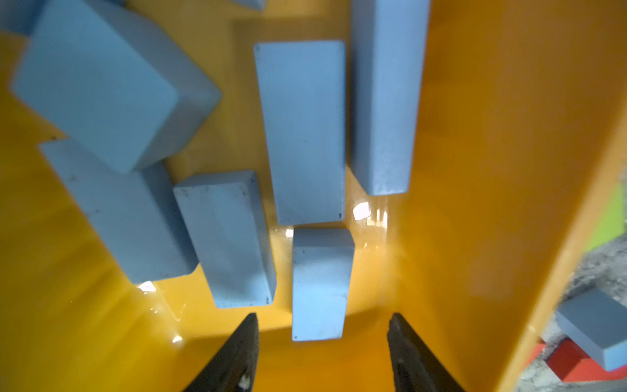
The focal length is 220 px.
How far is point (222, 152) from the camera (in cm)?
8.9
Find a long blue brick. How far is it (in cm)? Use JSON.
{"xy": [127, 204], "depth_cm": 8.1}
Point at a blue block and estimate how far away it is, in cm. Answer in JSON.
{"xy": [301, 70], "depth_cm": 6.6}
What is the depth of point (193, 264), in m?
0.099
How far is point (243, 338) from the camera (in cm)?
7.8
